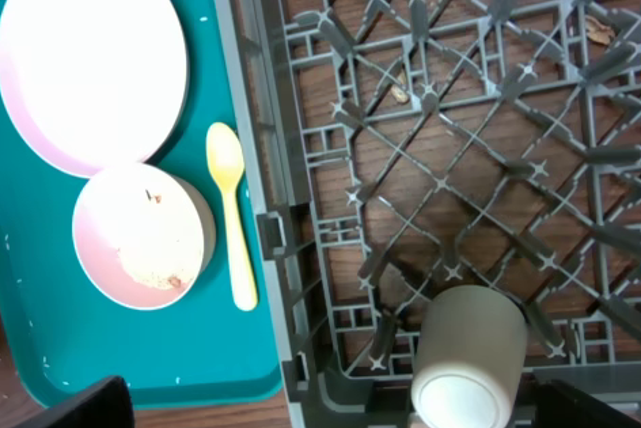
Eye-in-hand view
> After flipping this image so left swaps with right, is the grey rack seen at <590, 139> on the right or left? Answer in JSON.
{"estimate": "left"}
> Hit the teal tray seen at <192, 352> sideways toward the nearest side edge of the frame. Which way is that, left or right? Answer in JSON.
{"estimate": "left"}
